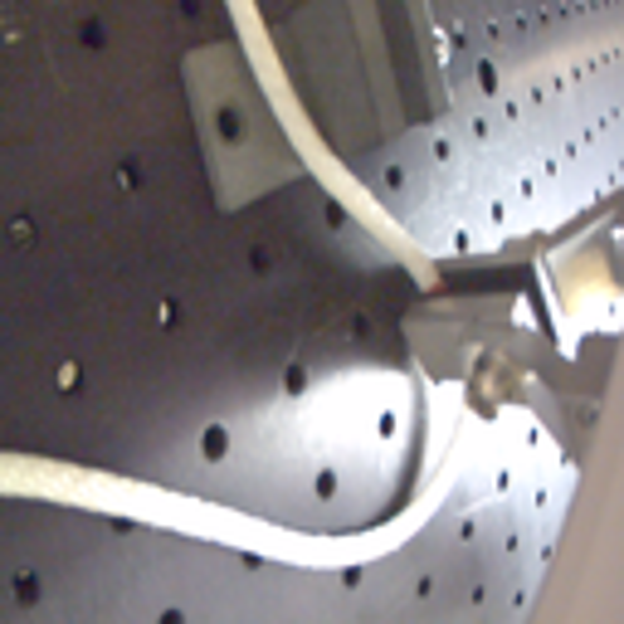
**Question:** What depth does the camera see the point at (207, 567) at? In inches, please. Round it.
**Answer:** The camera is 4 inches from the point at (207, 567).

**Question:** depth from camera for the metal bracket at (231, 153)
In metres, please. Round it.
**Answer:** It's 0.11 metres away.

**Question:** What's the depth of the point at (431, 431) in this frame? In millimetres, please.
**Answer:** Its depth is about 155 millimetres.

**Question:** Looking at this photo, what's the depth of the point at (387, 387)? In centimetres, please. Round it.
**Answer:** Maybe 14 centimetres.

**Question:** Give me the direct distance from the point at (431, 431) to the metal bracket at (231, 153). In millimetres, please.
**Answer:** Just about 89 millimetres.

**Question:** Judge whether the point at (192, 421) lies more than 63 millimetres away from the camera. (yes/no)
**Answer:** yes

